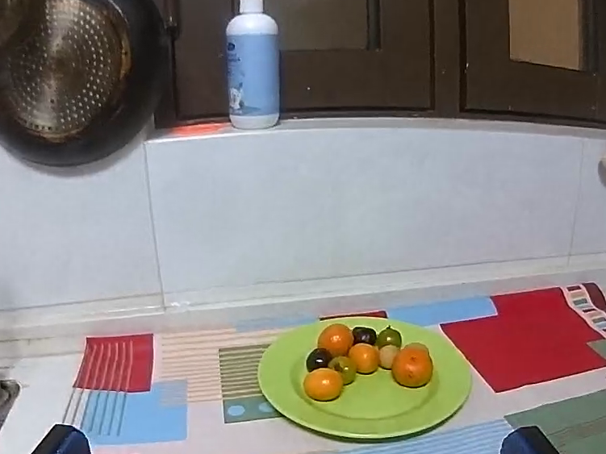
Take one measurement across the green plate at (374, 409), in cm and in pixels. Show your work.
True size: about 21.5 cm
Opposite edges: (258, 379), (470, 379)
Apparent size = 470 - 258 = 212 px
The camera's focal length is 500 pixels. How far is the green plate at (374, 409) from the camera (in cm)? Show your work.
Distance from the camera = focal length * true size / apparent size = 500 * 21.5 / 212 = 50.7 cm
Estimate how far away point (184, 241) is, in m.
0.569
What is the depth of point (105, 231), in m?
0.545
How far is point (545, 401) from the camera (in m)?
0.456
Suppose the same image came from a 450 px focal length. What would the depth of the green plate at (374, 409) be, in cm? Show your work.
Distance from the camera = focal length * true size / apparent size = 450 * 21.5 / 212 = 45.6 cm
